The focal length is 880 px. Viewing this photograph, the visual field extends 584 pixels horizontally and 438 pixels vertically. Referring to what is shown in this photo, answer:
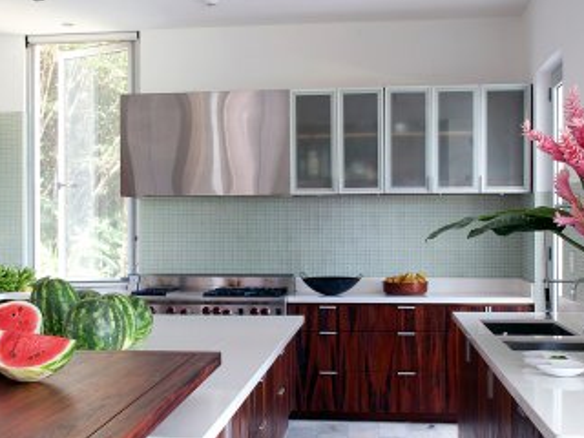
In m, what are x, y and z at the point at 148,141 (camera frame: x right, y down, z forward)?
(-1.03, -0.56, 6.31)

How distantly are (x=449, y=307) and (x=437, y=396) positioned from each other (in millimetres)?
597

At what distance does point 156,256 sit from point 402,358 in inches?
80.0

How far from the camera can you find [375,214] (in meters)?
6.57

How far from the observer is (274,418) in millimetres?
3740

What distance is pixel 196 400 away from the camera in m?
2.32

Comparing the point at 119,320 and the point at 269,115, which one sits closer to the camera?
the point at 119,320

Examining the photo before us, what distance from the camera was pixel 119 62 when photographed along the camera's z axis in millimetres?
6813

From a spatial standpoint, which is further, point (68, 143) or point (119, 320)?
point (68, 143)

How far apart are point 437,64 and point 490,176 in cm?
99

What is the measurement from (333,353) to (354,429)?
0.52 m

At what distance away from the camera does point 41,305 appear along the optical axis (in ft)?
8.99

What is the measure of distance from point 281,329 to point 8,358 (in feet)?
6.69

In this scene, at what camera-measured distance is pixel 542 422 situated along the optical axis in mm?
2058

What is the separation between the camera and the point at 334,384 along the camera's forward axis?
5.96 meters

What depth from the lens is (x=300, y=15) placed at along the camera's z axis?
633cm

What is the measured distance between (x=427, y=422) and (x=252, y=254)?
1.75 m

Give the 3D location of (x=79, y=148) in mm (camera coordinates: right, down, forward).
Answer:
(-1663, -550, 6825)

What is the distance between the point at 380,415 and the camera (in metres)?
5.96

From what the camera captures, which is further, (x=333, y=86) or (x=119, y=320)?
(x=333, y=86)

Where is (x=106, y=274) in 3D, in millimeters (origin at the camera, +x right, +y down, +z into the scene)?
(-1443, 434, 6800)
